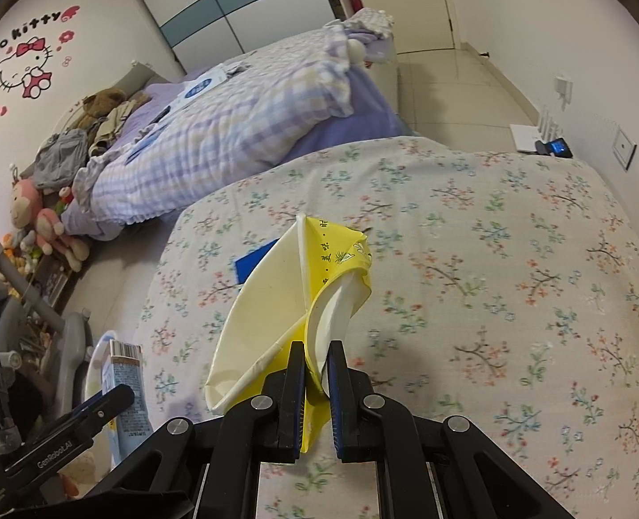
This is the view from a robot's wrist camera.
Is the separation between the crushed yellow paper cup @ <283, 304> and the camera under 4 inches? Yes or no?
no
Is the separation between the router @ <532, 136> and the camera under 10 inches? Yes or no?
no
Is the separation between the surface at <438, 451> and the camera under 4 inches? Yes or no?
yes
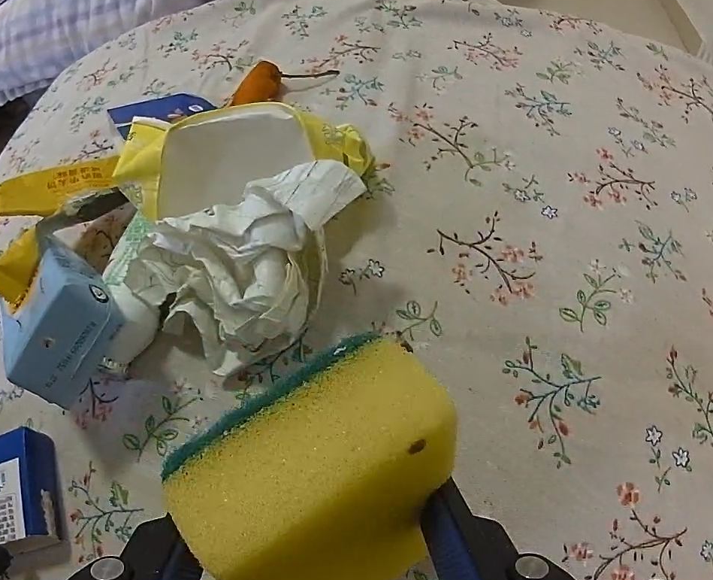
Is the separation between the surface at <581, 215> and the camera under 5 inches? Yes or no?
no
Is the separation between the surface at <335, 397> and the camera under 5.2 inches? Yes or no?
yes
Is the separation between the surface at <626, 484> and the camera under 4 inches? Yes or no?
no
